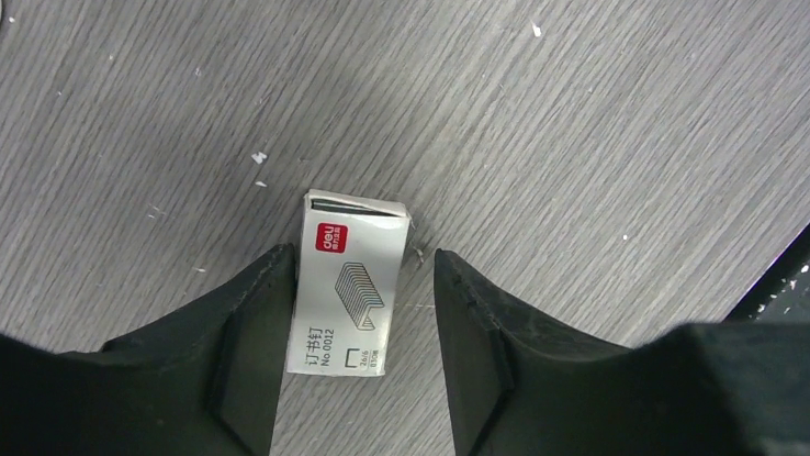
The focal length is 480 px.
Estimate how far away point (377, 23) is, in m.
0.135
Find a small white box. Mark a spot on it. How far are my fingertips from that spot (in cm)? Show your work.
Where the fingertips would meet: pixel (362, 255), depth ≈ 14.9 cm
Small white box: pixel (356, 228), depth ≈ 13.5 cm
Ahead = object depth − fingertip depth = 13.5 − 14.9 = -1.4 cm
Right of the fingertips ≈ -0.2 cm
Down from the fingertips ≈ -1.0 cm
Distance = √(ahead² + right² + down²) = √((-1.4)² + (-0.2)² + (-1.0)²) = 1.7 cm
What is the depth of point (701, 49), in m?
0.148
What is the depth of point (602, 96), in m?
0.149
